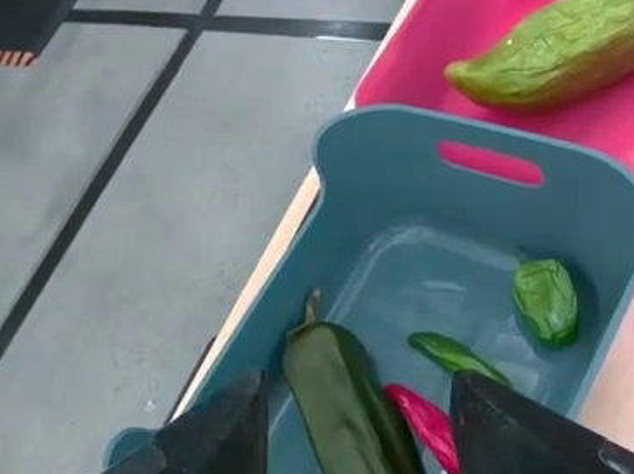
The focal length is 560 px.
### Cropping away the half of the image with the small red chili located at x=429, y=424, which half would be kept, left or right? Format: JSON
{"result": "left"}

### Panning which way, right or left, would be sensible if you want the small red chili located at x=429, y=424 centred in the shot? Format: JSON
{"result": "right"}

